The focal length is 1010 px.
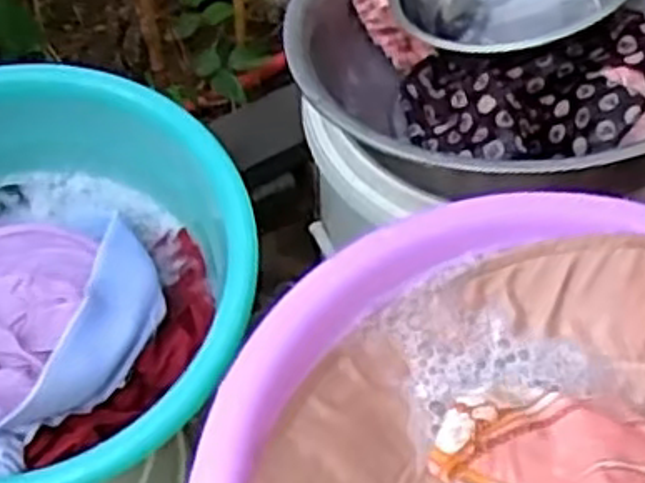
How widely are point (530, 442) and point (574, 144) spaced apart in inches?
12.68

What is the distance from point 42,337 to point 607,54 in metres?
0.46

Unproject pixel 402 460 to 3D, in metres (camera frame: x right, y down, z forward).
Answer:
(0.038, 0.103, 0.477)

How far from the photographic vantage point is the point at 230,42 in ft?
4.09

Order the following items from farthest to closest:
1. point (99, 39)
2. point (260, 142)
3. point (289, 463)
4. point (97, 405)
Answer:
point (99, 39), point (260, 142), point (97, 405), point (289, 463)

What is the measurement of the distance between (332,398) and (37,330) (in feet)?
0.90

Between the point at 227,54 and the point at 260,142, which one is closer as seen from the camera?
the point at 260,142

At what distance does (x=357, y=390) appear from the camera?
0.49 meters

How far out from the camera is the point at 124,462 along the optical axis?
2.022 feet

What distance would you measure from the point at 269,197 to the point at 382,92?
0.28 m

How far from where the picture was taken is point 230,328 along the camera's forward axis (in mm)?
672

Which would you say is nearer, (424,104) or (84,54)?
(424,104)

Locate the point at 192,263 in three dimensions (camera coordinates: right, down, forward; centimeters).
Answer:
(-10.2, 1.8, 79.3)

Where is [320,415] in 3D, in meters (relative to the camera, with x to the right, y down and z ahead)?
(-0.001, 0.082, 0.477)

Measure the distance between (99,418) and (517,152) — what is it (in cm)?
33.4

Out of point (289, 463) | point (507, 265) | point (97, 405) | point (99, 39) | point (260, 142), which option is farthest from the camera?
point (99, 39)

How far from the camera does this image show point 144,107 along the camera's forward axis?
2.546ft

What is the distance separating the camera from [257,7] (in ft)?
4.21

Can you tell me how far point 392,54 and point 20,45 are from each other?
39.3 centimetres

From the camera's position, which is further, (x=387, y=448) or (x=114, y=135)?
(x=114, y=135)

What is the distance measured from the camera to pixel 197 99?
117.5 centimetres

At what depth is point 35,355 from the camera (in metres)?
0.67

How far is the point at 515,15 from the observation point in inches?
34.53
